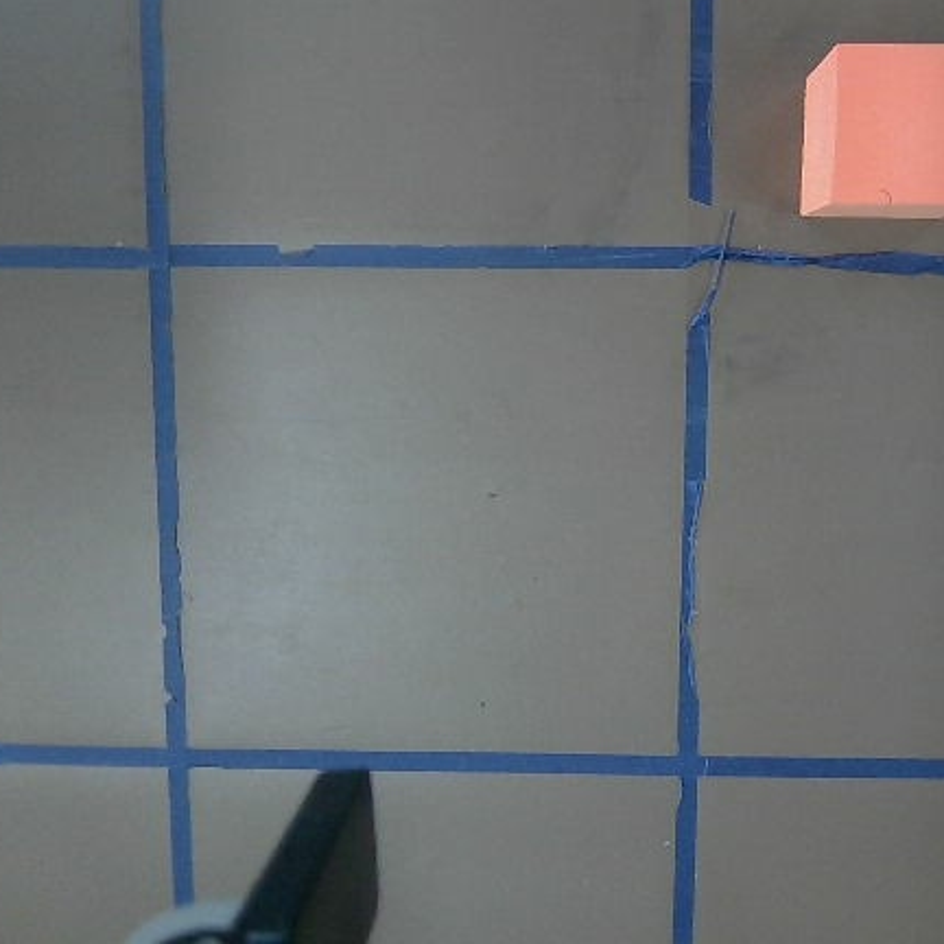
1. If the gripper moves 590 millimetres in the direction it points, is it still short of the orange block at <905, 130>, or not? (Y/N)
N
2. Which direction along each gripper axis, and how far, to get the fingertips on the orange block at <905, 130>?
Right: 10.3 centimetres, then up: 14.5 centimetres, then forward: 24.6 centimetres
